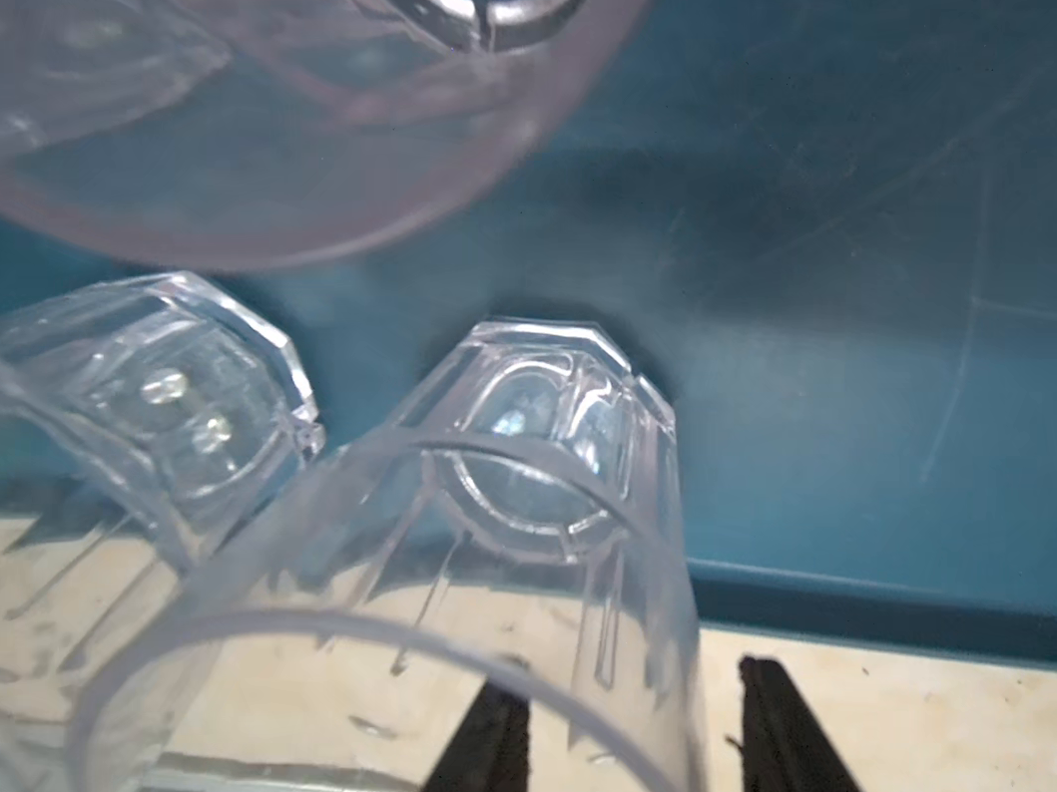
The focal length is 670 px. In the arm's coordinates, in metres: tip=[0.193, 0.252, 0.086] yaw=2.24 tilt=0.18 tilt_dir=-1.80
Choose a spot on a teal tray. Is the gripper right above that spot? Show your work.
Teal tray: pixel (1012, 169)
Going straight down, the gripper lands at: (661, 474)
Gap right in the image: about 0.069 m
Gap up in the image: about 0.066 m
Image right, in the arm's axes = (cos(yaw), sin(yaw)) = (cos(2.24), sin(2.24)) = (-0.620, 0.784)
Image up, in the arm's axes = (-sin(yaw), cos(yaw)) = (-0.784, -0.620)
Move = gap right * image right + gap up * image up = 0.069 * (-0.620, 0.784) + 0.066 * (-0.784, -0.620) = (-0.095, 0.013) m
New position = tip + move = (0.193, 0.252) + (-0.095, 0.013) = (0.098, 0.265) m
Length of the move = sqrt((-0.095)^2 + 0.013^2) = 0.096 m
Lined up (within 0.02 m)? 0.096 >= 0.02, so no
